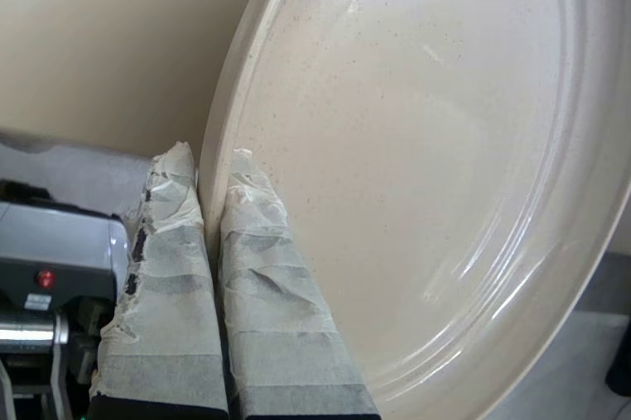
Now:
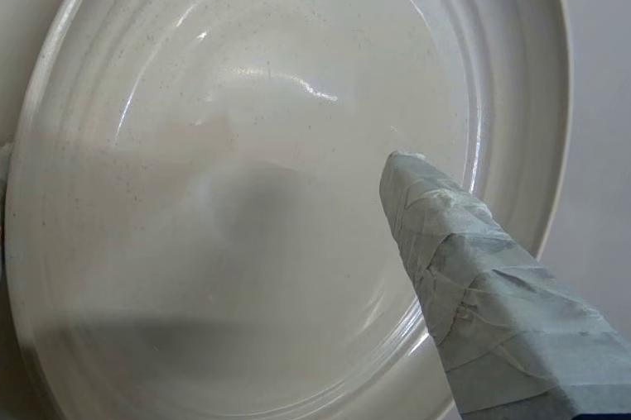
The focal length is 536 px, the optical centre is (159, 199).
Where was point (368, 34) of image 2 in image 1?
out of view
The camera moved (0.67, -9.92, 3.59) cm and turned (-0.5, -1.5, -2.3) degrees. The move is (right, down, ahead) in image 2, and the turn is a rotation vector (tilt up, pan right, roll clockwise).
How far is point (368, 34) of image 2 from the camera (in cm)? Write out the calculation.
Match in image 1: out of view, so can't triangulate
Estimated depth ≈ 17.2 cm
